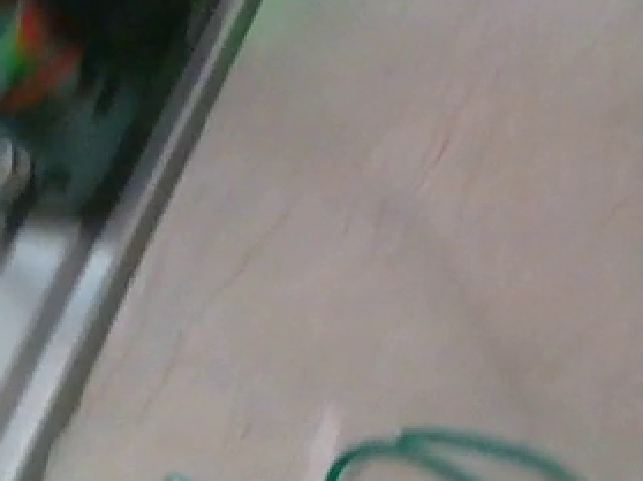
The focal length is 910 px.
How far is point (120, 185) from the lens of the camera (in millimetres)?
304

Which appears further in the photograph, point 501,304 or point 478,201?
point 478,201

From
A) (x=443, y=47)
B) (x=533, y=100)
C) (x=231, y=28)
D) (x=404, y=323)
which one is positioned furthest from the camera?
(x=231, y=28)

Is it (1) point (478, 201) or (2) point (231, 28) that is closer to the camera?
(1) point (478, 201)

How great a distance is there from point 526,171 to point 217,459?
120mm

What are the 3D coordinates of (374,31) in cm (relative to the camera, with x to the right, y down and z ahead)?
(1.9, -7.2, 31.4)

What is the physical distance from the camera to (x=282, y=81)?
31.3 centimetres

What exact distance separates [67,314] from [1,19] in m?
0.13

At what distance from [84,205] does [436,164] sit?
4.41 inches

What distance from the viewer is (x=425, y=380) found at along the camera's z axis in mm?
236

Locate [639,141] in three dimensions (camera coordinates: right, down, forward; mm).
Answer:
(93, -29, 258)

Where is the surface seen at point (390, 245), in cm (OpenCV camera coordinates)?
(2.0, 0.1, 26.3)

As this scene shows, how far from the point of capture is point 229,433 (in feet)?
0.80

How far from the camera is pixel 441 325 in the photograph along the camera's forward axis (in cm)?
24.4

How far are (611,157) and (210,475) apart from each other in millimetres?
143

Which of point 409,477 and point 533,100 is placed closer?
point 409,477

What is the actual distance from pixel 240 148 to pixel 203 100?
0.097 ft

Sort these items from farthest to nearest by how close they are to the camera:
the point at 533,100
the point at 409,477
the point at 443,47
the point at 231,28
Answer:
1. the point at 231,28
2. the point at 443,47
3. the point at 533,100
4. the point at 409,477

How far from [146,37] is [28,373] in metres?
0.13

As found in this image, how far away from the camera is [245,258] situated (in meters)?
0.28

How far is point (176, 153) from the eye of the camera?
1.014 feet

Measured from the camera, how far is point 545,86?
279mm

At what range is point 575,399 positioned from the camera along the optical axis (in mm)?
221
